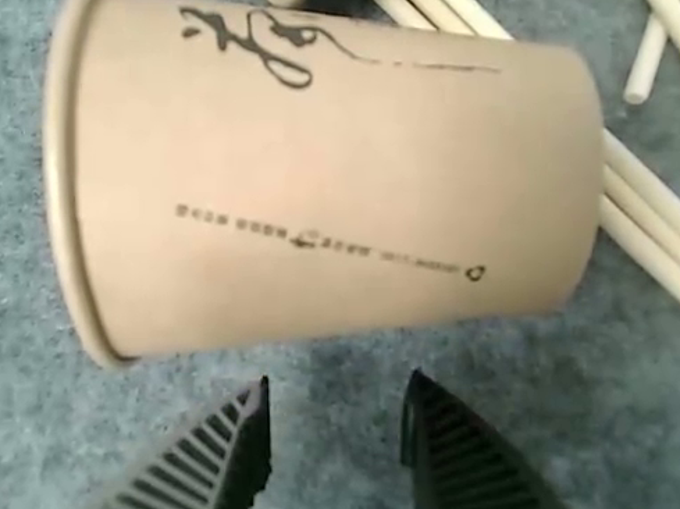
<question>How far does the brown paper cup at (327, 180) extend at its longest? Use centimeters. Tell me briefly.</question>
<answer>8.3 centimeters or so.</answer>
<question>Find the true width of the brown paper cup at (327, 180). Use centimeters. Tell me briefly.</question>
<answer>Approximately 5.2 centimeters.</answer>
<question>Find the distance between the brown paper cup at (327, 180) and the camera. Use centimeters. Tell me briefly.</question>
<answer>9.1 centimeters.</answer>
